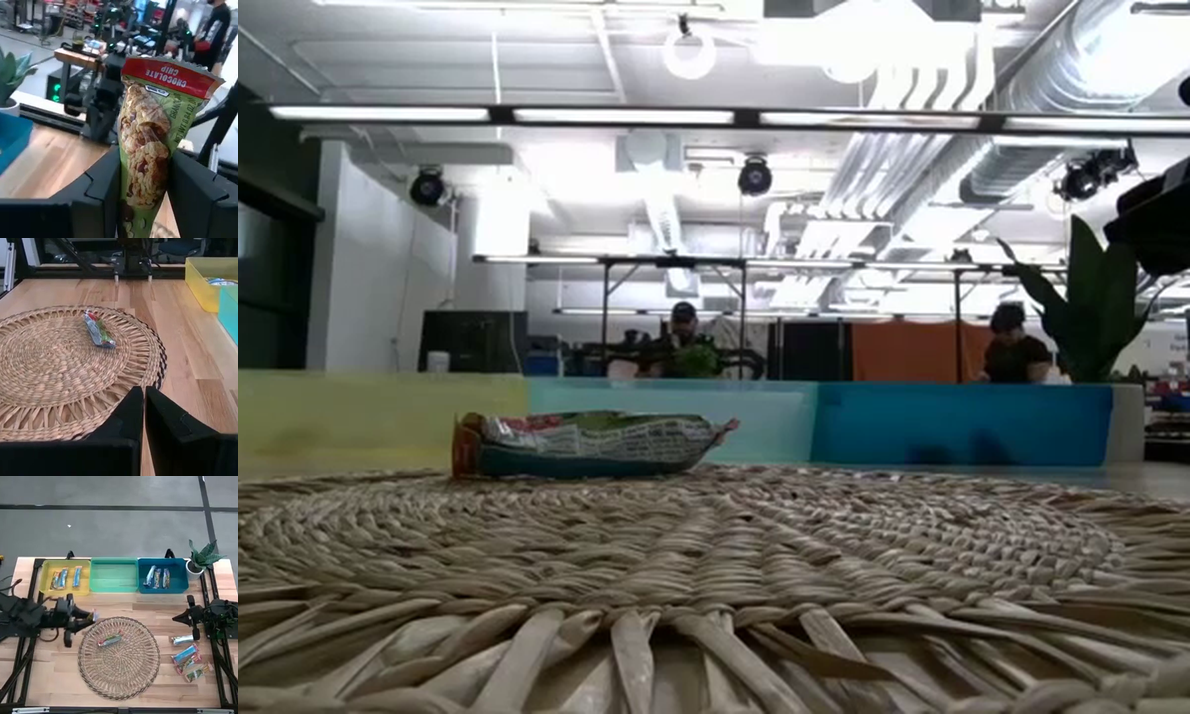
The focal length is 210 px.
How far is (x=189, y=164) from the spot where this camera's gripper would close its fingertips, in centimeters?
3.0

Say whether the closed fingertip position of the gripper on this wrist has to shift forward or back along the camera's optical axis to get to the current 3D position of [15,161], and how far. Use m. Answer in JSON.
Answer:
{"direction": "forward", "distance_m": 0.473}

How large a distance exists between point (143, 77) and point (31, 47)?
15.928 feet

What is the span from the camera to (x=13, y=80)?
2.025 ft

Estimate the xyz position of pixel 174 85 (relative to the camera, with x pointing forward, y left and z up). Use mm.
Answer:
(88, -23, 14)

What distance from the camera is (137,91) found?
0.301 feet

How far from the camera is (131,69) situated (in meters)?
0.09

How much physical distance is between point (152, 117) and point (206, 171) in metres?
0.03

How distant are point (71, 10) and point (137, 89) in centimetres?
474.4

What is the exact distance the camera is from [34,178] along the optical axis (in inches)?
21.60

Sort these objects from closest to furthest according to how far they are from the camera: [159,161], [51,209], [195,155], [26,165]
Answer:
[51,209] → [159,161] → [26,165] → [195,155]

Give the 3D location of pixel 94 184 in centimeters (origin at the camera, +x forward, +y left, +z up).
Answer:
(6.7, 0.7, -2.0)

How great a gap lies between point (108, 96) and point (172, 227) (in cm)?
35.3

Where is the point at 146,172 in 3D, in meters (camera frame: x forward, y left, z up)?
(0.081, -0.011, -0.020)

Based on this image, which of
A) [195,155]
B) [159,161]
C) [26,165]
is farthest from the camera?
[195,155]

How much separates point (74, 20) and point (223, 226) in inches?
187.54

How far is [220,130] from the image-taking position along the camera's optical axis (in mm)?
645

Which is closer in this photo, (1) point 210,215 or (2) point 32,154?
(1) point 210,215

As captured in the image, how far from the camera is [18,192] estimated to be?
0.50m

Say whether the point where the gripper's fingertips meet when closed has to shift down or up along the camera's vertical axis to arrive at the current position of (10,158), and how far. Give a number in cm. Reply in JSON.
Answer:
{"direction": "down", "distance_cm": 7.8}

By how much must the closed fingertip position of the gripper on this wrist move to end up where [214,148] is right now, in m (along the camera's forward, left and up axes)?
(0.551, -0.287, -0.075)

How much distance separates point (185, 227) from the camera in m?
0.08

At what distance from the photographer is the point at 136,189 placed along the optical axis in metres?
0.08

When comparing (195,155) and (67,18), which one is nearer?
(195,155)

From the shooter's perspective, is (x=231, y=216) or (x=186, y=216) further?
(x=186, y=216)

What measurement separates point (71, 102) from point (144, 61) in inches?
18.57

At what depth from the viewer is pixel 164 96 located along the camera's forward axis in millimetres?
88
